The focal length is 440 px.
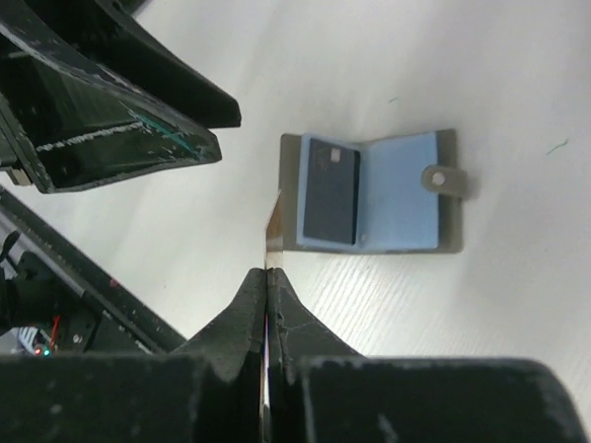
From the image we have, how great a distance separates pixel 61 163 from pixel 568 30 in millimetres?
368

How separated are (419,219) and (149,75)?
0.757ft

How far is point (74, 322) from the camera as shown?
21.24 inches

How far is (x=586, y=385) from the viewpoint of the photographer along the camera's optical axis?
30.4cm

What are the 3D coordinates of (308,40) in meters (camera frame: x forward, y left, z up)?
(0.455, -0.013, 0.187)

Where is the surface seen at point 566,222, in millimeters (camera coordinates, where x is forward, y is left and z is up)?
(324, -194, -1)

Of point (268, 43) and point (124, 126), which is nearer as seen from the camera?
point (124, 126)

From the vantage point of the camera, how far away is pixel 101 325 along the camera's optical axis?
0.53 meters

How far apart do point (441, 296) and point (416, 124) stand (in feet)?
0.49

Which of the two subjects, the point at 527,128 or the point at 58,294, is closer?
the point at 527,128

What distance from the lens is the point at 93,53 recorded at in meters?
0.21

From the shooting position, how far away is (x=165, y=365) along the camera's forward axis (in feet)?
0.11

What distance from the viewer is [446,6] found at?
392mm

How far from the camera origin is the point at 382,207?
0.38m

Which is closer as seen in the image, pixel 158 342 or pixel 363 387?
pixel 363 387

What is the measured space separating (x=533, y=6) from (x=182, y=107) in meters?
0.30

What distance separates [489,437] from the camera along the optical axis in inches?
1.21

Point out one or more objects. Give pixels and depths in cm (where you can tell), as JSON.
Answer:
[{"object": "wallet", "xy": [369, 191], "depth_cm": 38.7}, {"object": "card", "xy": [273, 225]}]
